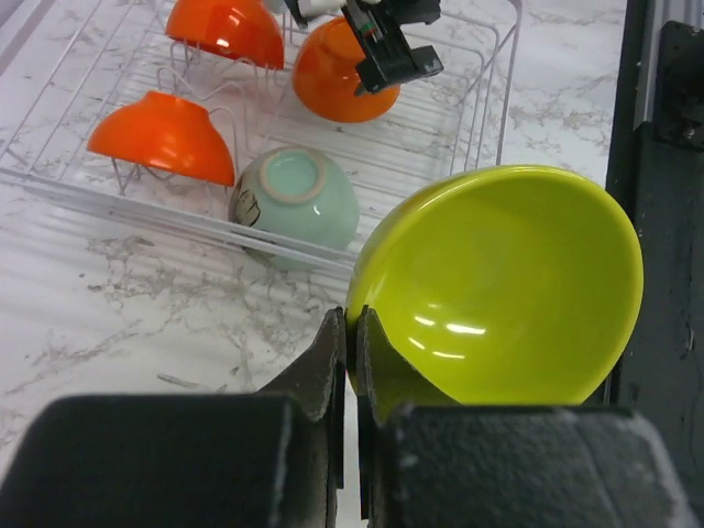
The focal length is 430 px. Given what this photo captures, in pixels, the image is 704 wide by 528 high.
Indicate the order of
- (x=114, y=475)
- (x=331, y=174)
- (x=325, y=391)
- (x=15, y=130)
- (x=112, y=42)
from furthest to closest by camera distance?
(x=112, y=42), (x=15, y=130), (x=331, y=174), (x=325, y=391), (x=114, y=475)

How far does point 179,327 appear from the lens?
0.38m

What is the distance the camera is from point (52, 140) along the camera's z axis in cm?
43.8

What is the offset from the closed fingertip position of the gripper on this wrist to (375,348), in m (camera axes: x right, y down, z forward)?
(0.006, 0.002, -0.044)

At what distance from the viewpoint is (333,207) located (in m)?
0.36

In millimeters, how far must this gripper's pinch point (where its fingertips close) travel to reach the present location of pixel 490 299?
71

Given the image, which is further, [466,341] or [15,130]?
[15,130]

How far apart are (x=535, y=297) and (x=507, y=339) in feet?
0.07

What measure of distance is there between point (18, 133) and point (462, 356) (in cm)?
49.9

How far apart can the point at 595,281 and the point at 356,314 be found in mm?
98

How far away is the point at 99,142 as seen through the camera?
1.012ft

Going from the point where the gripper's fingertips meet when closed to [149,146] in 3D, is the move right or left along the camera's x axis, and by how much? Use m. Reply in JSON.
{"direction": "left", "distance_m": 0.147}

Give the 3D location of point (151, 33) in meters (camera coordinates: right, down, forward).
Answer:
(-0.241, -0.270, 0.496)

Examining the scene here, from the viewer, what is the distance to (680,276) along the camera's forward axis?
43.9 cm

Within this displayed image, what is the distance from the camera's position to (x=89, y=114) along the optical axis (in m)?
0.45

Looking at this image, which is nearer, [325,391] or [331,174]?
[325,391]

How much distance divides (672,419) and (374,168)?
370mm

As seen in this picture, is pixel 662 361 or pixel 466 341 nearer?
pixel 466 341

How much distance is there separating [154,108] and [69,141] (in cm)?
18.7

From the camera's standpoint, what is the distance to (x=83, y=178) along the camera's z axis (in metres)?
0.43

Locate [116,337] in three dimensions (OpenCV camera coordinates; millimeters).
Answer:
(-214, 63, 377)

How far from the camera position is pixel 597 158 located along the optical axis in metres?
0.49

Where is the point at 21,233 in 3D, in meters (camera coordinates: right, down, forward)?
(-0.318, -0.030, 0.402)

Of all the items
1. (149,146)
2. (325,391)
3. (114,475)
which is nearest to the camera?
(114,475)

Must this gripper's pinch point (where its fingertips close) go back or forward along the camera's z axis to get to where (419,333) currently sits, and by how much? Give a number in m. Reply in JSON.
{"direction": "forward", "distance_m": 0.039}

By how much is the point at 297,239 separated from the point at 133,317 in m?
0.17

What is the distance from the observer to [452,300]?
18.9 cm
